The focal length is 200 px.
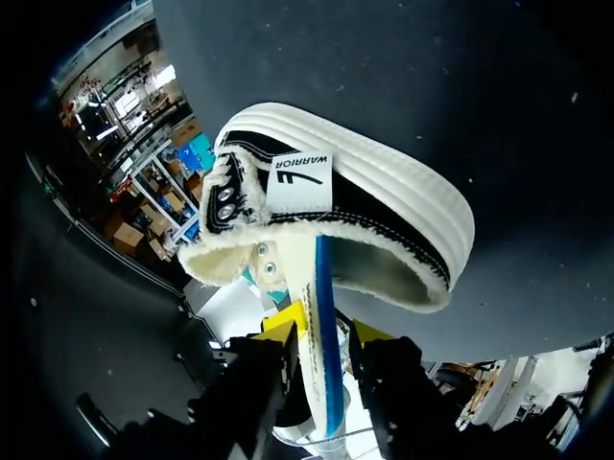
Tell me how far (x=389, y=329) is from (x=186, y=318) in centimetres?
467.2

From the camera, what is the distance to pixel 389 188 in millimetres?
87

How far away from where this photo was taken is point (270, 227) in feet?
0.302

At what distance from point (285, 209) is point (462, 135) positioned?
9.2cm

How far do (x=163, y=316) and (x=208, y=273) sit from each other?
4326mm

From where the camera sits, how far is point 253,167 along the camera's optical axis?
118 mm

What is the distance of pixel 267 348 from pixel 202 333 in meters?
4.674

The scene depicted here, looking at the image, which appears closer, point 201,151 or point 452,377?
point 201,151

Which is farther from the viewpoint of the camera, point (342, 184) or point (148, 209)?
point (148, 209)

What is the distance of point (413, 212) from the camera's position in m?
0.082

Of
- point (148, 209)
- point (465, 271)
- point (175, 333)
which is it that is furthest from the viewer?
point (175, 333)

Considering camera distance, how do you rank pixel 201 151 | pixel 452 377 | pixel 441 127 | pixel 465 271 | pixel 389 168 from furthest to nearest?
pixel 452 377 → pixel 201 151 → pixel 465 271 → pixel 389 168 → pixel 441 127

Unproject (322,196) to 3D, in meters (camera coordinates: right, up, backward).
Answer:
(0.001, 0.023, -0.094)

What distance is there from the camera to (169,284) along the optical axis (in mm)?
3427

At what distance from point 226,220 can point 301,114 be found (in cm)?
9.0

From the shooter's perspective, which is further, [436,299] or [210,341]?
[210,341]

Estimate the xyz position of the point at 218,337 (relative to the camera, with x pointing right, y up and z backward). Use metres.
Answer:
(-2.132, -1.953, -3.498)

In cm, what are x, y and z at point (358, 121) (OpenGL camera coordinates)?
(2.2, 7.3, -10.2)

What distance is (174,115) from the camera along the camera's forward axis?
169.6cm

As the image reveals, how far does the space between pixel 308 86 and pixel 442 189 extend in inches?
4.09

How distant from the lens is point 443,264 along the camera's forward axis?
0.262ft

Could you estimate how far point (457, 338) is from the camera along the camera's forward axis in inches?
7.47

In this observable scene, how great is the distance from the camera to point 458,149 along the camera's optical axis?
70 millimetres
